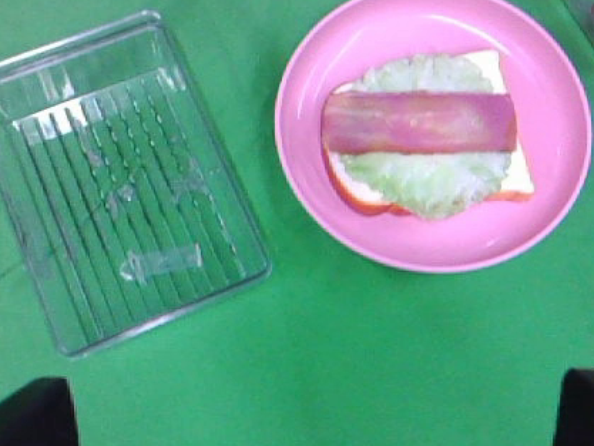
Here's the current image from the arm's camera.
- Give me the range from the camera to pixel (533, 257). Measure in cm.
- 47.5 cm.
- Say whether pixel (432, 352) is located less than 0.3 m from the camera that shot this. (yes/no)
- No.
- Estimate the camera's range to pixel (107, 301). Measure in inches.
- The camera is 18.2 in from pixel (107, 301).
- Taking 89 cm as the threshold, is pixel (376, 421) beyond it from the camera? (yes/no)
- No.
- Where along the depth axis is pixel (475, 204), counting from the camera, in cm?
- The depth is 47.9 cm.
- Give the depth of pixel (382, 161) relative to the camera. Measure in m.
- Close to 0.464 m.
